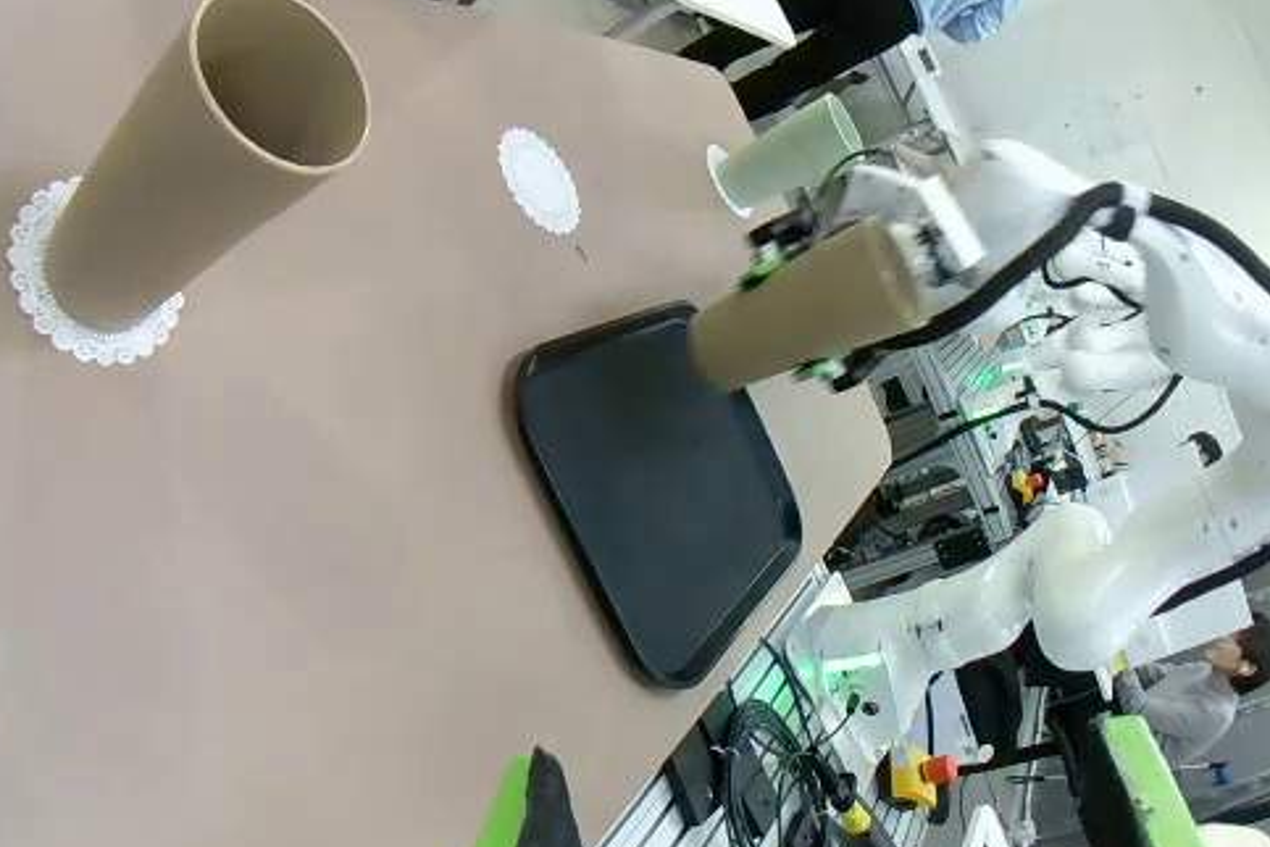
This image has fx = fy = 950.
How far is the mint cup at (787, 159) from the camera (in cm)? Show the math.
Actual size ~ 7.6 cm
Opposite edges: (773, 127), (800, 187)
Size in pixels = sqrt((800 - 773)**2 + (187 - 127)**2) = 66 px
Distance from the camera = focal length * actual size / size in pixels = 950 * 7.6 / 66 = 109.4 cm
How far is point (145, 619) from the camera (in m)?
0.339
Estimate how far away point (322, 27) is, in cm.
32.1
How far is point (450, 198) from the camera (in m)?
0.622
